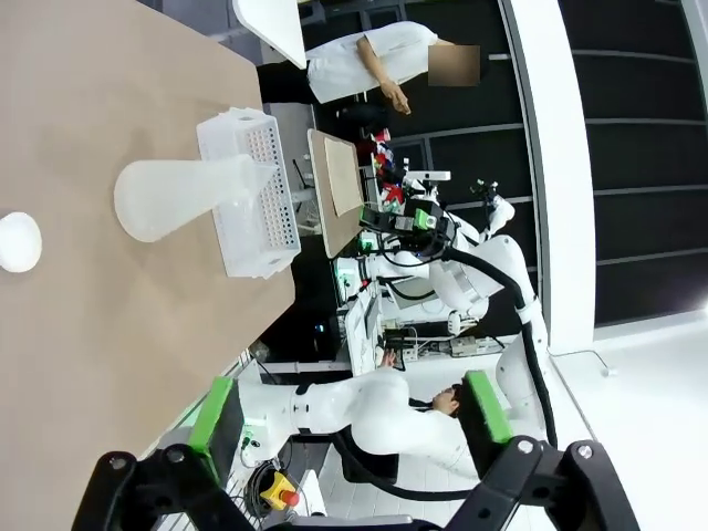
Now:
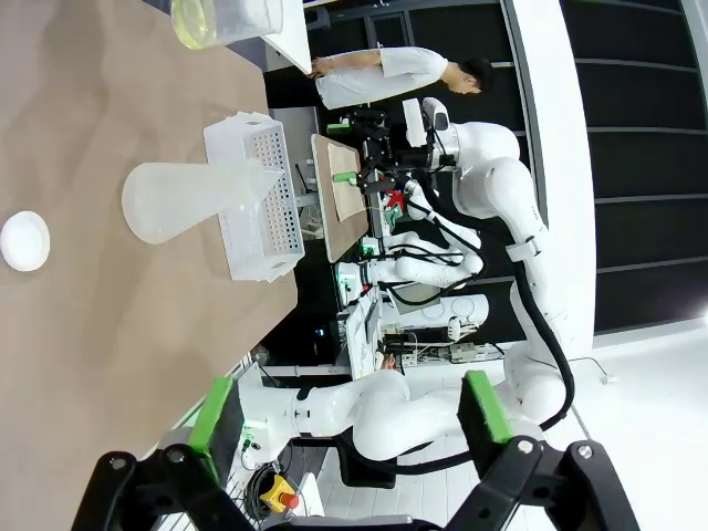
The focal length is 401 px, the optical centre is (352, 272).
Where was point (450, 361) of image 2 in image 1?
[451, 355]
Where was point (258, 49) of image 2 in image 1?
[252, 45]
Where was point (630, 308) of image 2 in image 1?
[630, 300]
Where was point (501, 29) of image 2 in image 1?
[497, 20]
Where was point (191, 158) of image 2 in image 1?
[185, 155]
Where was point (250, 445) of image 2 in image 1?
[249, 442]
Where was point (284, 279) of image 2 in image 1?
[281, 275]
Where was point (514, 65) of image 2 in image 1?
[511, 57]
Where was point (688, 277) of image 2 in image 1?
[688, 268]
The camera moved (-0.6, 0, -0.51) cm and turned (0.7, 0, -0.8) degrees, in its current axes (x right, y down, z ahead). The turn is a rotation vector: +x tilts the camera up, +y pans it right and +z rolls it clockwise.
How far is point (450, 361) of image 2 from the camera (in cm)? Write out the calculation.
In image 1: (451, 355)
Lens distortion: small
Without the rotation = (451, 355) rotated by (-0.7, 0, 0.8) degrees = (450, 362)
Parallax in y = 362 - 361 = 1 px, too small to triangulate
Depth by eye ≈ 471.9 cm
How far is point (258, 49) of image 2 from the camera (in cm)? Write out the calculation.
In image 1: (252, 45)
Lens distortion: too large to triangulate
Depth by eye ≈ 312.4 cm
